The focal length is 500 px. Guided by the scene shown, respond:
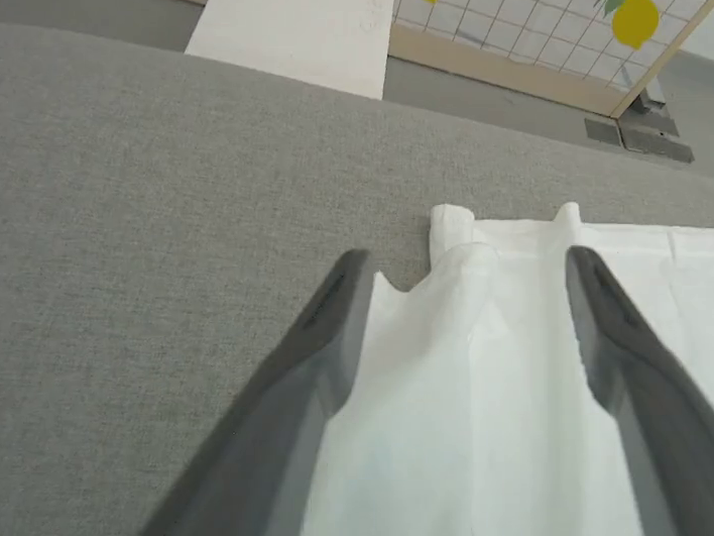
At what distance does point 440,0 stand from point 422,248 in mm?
631

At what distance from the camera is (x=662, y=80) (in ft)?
3.147

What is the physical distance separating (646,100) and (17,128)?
93.5 centimetres

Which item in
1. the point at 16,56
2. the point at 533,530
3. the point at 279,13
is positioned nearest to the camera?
the point at 533,530

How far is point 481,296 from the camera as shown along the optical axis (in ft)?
0.759

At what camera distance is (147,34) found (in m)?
0.766

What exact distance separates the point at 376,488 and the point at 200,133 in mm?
187

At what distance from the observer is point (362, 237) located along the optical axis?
0.247 meters

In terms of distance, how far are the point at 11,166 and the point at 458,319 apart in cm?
20.7

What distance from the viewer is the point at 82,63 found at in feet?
0.903

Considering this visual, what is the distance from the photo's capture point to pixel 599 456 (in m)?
0.209

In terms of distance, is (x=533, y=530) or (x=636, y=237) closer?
(x=533, y=530)

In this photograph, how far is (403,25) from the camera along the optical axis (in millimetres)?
774

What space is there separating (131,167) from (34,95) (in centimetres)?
6.4

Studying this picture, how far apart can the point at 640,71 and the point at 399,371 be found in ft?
2.737

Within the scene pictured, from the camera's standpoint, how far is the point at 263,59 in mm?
597

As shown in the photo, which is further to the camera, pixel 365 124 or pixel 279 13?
pixel 279 13

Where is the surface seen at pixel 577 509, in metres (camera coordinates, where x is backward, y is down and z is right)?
(-0.199, 0.101, 0.091)

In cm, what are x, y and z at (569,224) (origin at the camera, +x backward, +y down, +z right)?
(-26.0, -2.4, 11.8)

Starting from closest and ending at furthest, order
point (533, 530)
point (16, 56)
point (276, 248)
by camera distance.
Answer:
point (533, 530), point (276, 248), point (16, 56)

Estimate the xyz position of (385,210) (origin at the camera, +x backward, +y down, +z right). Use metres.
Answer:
(-0.257, -0.030, 0.015)

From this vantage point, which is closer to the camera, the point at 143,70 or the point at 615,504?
the point at 615,504

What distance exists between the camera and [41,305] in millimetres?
213
